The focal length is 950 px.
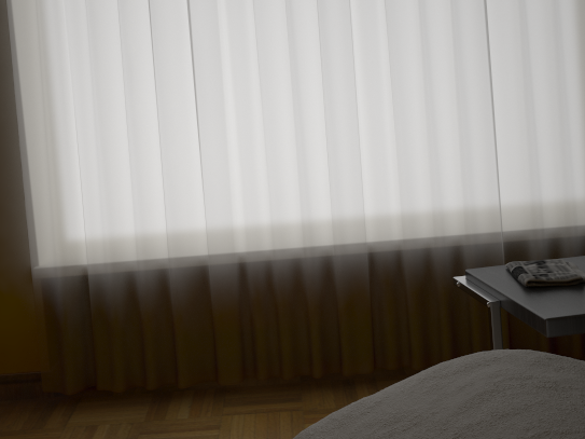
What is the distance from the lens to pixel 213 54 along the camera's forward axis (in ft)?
10.3

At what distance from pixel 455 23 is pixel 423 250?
778 mm

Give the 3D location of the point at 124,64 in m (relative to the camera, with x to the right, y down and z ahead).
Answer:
(-0.57, -0.52, 3.14)

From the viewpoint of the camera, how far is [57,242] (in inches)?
128

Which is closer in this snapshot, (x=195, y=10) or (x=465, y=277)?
(x=465, y=277)

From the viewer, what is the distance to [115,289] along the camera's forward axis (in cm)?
328

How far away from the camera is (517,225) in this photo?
3.32 metres

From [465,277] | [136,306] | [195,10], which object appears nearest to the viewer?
[465,277]

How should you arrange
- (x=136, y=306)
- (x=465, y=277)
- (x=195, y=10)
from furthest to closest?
(x=136, y=306), (x=195, y=10), (x=465, y=277)

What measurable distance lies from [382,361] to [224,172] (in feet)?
2.83

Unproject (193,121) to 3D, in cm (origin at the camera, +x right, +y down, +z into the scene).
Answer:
(-34, -34, 324)

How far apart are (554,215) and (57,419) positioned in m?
1.82

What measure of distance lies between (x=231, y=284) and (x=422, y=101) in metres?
0.90

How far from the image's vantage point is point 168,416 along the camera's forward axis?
320 cm

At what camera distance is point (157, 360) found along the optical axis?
3344 millimetres

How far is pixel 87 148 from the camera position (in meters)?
3.22

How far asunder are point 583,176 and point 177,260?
55.4 inches

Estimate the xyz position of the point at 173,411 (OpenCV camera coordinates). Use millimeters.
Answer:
(-398, 636, 3242)

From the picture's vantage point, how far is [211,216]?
10.6 feet

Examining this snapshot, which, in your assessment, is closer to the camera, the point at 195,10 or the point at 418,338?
the point at 195,10

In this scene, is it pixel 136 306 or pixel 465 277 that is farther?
pixel 136 306

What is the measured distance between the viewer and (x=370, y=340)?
131 inches

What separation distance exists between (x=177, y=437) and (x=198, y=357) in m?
0.39
